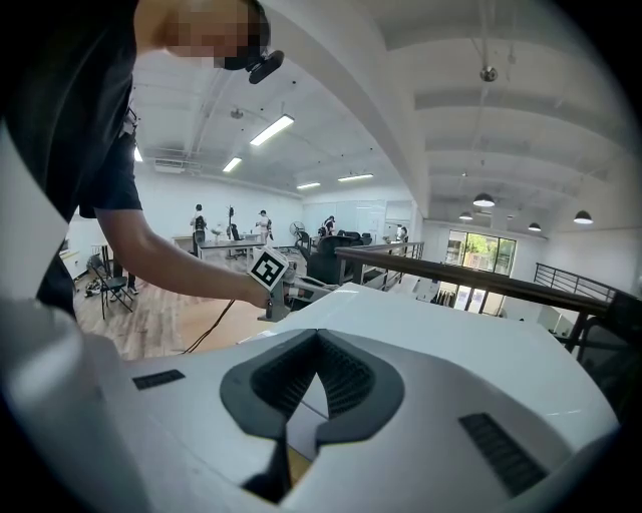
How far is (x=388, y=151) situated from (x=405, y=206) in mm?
3936

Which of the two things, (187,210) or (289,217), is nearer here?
(187,210)

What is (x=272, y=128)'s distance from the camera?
2109 millimetres

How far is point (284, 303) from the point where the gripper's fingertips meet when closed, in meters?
0.22

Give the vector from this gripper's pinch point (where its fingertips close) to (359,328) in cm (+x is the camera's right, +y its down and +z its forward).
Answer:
(6.0, 4.7, 7.9)

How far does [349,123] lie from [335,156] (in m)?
1.78

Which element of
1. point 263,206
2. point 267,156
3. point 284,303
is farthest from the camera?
point 263,206

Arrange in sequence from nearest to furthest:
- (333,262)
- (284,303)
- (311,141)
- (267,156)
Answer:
1. (284,303)
2. (333,262)
3. (311,141)
4. (267,156)

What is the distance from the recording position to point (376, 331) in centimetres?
18.0

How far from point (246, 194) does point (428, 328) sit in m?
6.47

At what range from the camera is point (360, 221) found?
5336 millimetres

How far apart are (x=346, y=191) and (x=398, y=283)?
12.949 ft

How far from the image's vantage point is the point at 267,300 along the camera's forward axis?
29.2cm

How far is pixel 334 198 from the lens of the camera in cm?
570.1

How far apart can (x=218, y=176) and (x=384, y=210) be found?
6066 millimetres

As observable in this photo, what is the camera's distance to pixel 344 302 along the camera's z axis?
0.848 ft

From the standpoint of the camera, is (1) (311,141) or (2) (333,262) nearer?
(2) (333,262)

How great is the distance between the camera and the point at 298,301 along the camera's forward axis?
0.33 meters

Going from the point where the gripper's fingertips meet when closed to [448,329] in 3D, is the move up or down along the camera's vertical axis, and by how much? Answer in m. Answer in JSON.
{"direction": "down", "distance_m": 0.062}

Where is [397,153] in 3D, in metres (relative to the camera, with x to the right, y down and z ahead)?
(0.998, -1.274, 1.613)

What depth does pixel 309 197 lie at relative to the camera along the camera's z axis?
20.014 feet

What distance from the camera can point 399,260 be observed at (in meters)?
0.77

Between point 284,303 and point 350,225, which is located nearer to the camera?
point 284,303

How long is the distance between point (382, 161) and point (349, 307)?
18.823 feet

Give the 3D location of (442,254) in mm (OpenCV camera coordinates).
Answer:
(5467, 92, 5653)

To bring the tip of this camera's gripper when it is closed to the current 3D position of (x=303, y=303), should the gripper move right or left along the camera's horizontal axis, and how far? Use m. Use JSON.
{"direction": "left", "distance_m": 0.030}

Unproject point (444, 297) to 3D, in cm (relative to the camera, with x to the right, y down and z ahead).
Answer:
(623.3, 220.7, 613.7)
